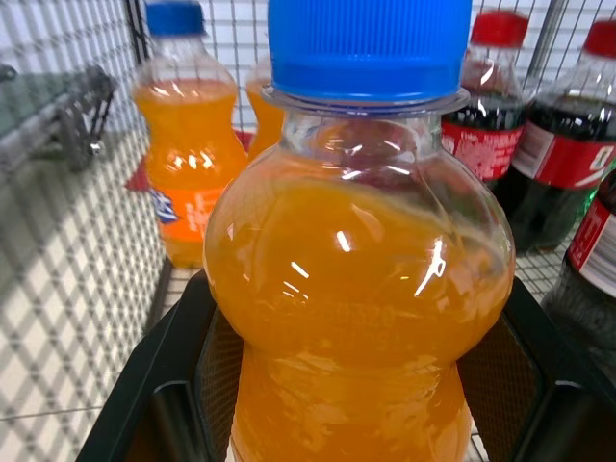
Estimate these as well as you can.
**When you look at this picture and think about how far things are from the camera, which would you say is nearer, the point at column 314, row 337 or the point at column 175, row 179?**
The point at column 314, row 337

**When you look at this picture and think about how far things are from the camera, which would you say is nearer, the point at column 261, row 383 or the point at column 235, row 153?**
The point at column 261, row 383

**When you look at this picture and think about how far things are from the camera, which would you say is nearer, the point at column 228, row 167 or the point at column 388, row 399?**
The point at column 388, row 399

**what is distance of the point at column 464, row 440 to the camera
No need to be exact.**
90 millimetres

